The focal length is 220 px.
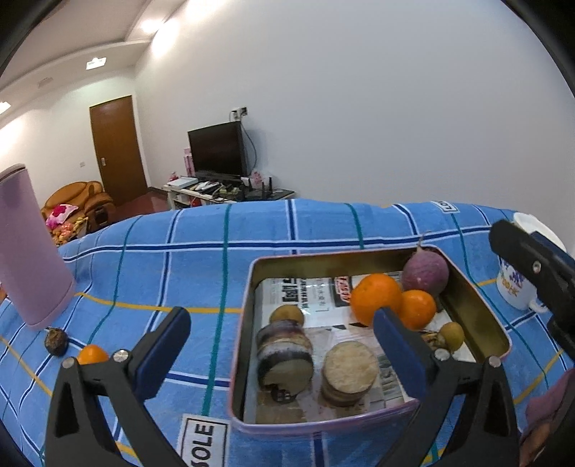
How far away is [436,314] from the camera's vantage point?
17.3 centimetres

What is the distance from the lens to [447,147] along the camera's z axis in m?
0.770

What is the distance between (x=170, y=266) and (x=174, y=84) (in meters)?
2.826

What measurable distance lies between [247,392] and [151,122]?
382.6 cm

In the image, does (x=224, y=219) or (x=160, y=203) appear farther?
(x=160, y=203)

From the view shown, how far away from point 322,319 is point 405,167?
3.655ft

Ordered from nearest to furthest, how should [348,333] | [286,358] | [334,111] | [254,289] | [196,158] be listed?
[286,358] → [348,333] → [254,289] → [334,111] → [196,158]

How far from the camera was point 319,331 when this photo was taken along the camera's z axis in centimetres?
18.2

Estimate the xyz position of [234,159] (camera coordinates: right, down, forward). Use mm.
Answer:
(-361, -672, 1592)

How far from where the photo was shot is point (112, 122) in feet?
8.650

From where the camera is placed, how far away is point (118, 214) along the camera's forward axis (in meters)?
2.917

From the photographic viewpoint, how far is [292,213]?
260 millimetres

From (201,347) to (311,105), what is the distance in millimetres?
1390

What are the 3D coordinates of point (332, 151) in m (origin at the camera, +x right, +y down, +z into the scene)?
(0.313, -0.576, 1.219)

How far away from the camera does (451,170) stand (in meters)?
0.809

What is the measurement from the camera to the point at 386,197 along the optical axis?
3.710 ft
